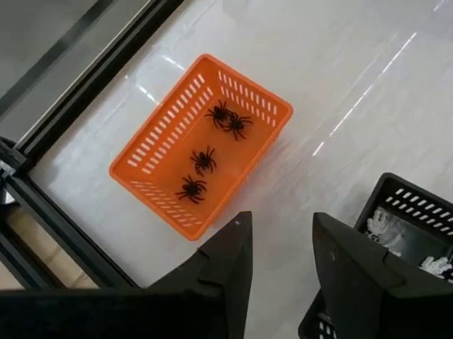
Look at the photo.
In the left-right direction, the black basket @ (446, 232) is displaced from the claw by 0.166 meters to the right.
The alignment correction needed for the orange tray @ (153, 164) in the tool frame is 0.121 meters to the left and 0.049 meters down.
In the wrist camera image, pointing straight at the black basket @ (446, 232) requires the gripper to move down.
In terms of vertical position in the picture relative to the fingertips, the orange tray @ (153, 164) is further up.
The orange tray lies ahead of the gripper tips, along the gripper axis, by 0.215 meters.
